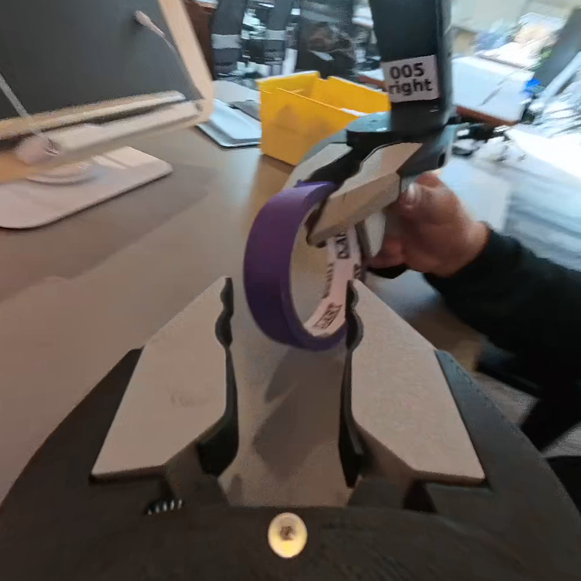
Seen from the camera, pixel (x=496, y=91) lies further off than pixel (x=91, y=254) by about 70.5 in.
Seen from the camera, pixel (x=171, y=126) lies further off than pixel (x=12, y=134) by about 5.0 in.
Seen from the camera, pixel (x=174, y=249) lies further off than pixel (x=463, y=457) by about 10.8 in.
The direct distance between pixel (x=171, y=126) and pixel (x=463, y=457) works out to 16.1 in.
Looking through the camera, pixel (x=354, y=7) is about 85.3 in away.
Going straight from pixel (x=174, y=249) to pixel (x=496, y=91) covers 100.3 in.
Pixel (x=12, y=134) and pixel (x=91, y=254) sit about 4.1 in from each other.
